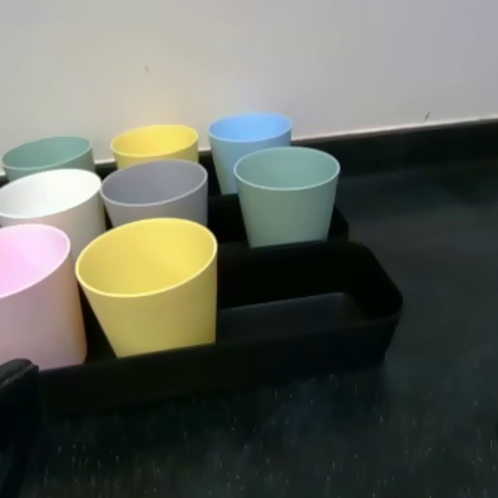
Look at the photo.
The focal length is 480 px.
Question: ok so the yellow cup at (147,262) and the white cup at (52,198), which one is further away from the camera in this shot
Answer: The white cup.

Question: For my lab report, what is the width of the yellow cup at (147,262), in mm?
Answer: Approx. 64 mm.

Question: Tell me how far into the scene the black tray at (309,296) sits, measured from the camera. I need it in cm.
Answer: Approx. 35 cm.

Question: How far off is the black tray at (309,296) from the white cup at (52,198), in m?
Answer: Approx. 0.20 m.

